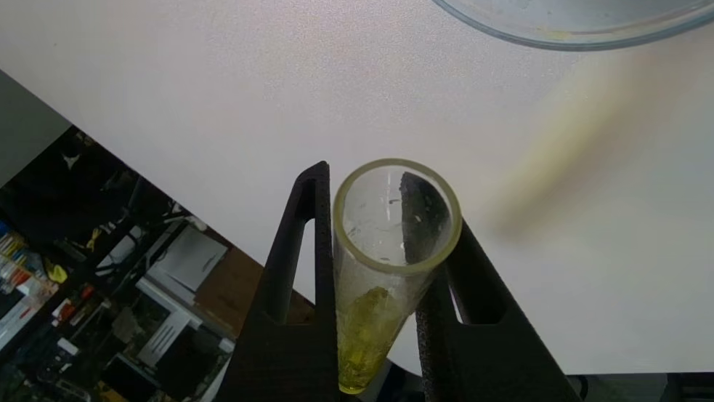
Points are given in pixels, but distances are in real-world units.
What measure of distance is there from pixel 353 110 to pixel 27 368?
265.9 cm

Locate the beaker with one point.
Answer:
(582, 3)

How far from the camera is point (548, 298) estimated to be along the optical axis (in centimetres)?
25.5

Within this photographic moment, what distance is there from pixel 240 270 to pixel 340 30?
2.508m

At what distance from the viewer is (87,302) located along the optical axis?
1.908m

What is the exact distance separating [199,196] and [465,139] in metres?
0.282

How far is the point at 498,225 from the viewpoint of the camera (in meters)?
0.232

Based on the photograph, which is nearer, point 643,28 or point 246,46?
point 643,28

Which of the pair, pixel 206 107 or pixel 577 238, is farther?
pixel 206 107

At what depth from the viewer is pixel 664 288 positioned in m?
0.206

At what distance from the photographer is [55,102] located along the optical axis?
16.47 inches

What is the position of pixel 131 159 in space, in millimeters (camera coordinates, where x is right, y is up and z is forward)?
(-214, 39, 430)

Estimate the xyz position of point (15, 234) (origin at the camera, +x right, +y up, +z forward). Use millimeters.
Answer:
(-1377, -136, 1791)

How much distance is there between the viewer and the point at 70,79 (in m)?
0.366

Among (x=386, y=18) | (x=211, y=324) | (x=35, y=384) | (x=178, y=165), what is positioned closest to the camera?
(x=386, y=18)

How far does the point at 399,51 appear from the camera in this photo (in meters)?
0.184

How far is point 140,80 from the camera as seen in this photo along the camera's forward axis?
1.013 feet

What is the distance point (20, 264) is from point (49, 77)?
6.174 ft
